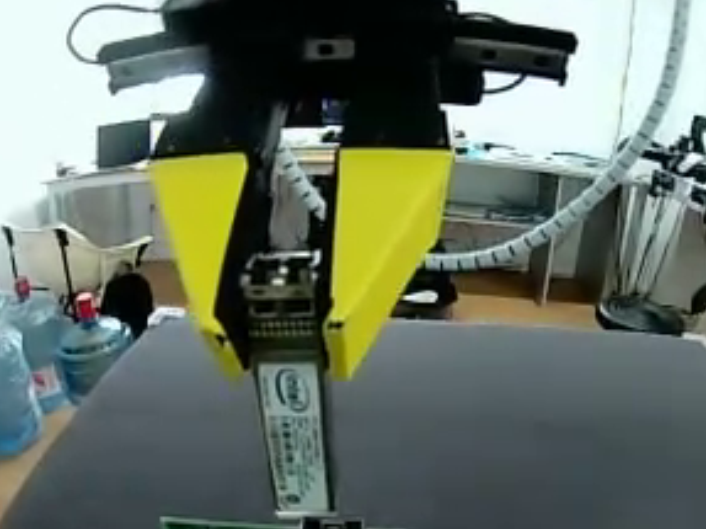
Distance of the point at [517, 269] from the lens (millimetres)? 2911 millimetres
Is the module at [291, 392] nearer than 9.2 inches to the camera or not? yep
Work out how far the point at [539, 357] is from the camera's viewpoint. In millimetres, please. 499 millimetres
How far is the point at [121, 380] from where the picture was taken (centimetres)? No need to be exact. 47 centimetres
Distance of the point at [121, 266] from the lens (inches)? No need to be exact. 78 inches
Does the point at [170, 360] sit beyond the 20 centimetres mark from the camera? yep
